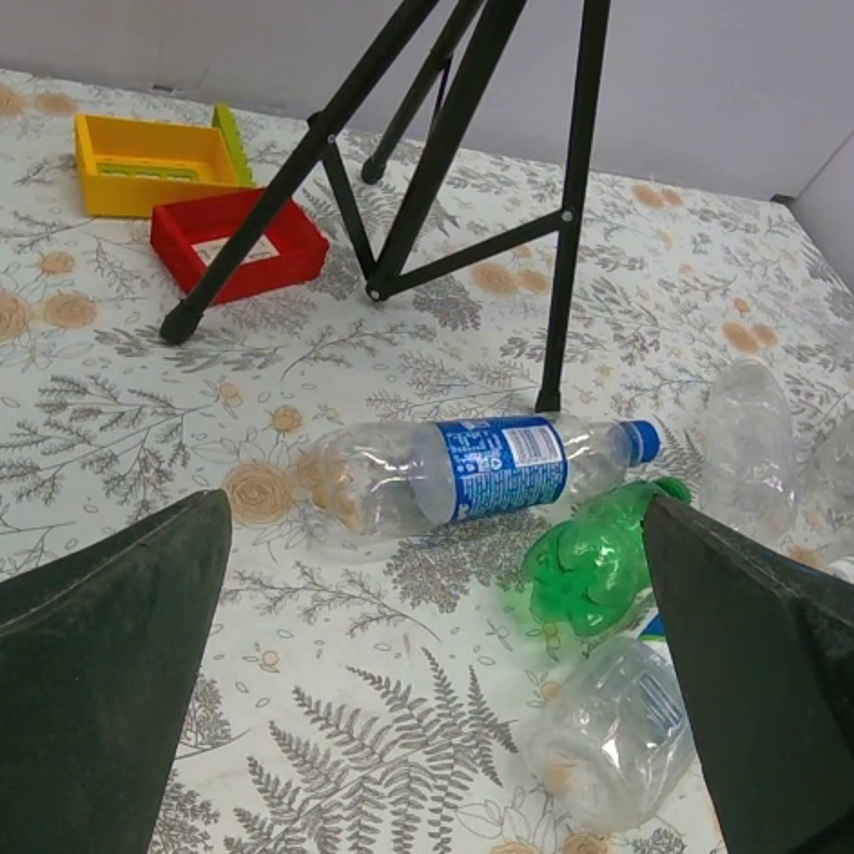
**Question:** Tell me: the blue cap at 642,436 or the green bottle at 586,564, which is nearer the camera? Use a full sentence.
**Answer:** In this photo, of the blue cap at 642,436 and the green bottle at 586,564, the one closer to the camera is the green bottle.

